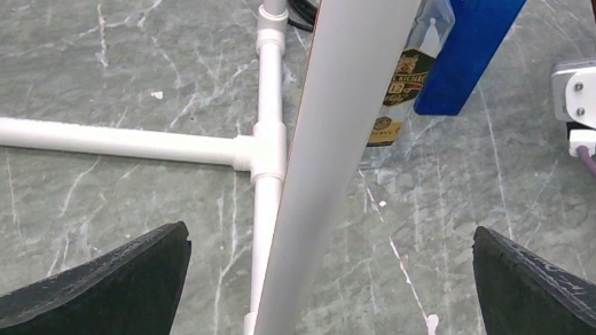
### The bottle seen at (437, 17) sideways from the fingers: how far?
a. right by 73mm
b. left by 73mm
a

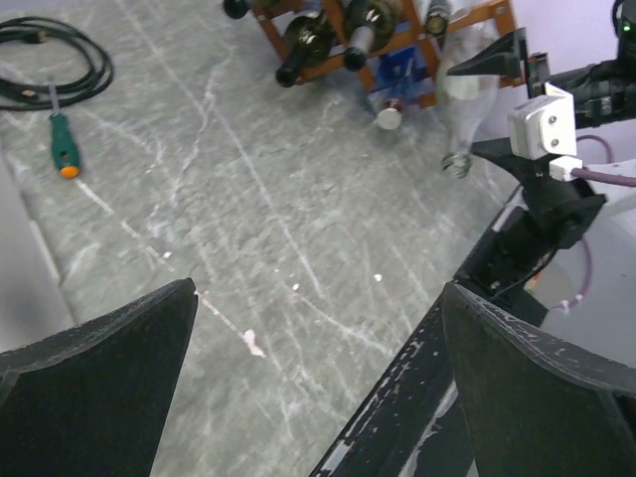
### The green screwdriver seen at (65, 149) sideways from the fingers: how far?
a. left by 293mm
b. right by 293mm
a

